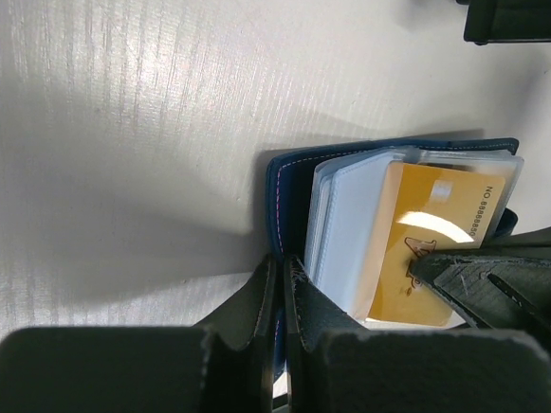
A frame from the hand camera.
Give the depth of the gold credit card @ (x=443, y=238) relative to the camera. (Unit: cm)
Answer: About 17.7 centimeters.
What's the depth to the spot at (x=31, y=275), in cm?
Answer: About 10.3 centimeters.
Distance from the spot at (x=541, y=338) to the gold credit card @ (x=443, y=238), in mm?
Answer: About 66 millimeters.
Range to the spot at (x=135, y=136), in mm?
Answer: About 105 millimeters.
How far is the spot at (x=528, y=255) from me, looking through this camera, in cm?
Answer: About 17.0 centimeters.
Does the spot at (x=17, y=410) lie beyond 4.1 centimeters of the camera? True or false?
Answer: False.
